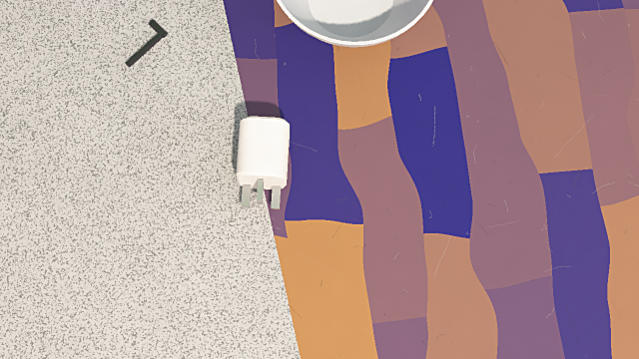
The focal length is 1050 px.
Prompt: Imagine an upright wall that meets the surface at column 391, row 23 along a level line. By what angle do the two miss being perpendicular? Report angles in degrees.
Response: 60°

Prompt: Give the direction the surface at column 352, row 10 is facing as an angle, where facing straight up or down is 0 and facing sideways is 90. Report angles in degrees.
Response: 0°

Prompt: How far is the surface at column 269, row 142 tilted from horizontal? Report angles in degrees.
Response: 2°

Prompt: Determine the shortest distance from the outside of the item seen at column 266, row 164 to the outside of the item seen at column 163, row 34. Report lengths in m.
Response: 0.10 meters

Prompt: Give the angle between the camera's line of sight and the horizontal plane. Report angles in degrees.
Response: 75°

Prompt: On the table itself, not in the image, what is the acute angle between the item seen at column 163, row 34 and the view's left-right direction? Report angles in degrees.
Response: 45°

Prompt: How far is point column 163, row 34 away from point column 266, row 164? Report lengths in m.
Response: 0.15 meters

